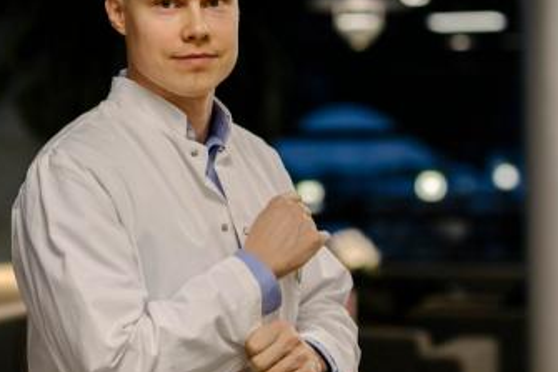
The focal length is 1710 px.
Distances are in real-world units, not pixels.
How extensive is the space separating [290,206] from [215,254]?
0.38ft

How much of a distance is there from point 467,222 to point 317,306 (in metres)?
16.5

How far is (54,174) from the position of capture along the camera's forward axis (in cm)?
213

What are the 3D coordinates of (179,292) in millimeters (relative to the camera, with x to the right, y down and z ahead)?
(-123, 131, 2109)

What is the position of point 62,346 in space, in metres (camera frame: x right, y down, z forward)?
(-0.26, 0.19, 2.08)

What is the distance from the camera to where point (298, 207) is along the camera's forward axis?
87.5 inches

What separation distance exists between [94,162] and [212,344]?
278 millimetres

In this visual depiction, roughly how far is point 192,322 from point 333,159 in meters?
17.7

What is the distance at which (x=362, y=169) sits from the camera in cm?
1971

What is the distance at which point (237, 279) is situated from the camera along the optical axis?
2091 mm

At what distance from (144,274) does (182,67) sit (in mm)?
271

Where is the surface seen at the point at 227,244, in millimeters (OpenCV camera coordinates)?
(-68, 76, 2246)

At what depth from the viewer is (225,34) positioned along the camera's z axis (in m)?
2.21

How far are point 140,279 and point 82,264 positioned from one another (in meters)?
0.09

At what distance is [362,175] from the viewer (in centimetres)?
1967

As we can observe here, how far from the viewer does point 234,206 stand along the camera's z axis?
7.54ft

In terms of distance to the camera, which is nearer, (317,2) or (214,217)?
(214,217)

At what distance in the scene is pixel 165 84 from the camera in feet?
7.28

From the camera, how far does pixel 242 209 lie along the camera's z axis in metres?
2.31
